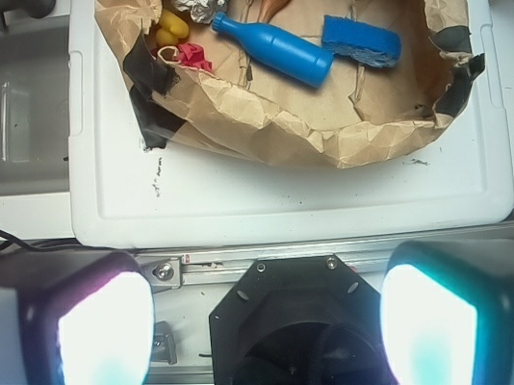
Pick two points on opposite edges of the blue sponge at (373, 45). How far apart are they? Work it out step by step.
Actual size: about 7.2 cm
Opposite edges: (322, 31), (401, 54)
Apparent size = sqrt((401 - 322)^2 + (54 - 31)^2) = 82 px
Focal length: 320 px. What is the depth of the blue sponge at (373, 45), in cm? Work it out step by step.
Distance from the camera = focal length * actual size / apparent size = 320 * 7.2 / 82 = 28.1 cm
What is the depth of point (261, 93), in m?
0.307
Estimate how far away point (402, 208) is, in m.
0.291
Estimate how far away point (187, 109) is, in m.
0.197
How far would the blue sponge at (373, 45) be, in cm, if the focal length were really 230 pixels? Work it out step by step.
Distance from the camera = focal length * actual size / apparent size = 230 * 7.2 / 82 = 20.2 cm
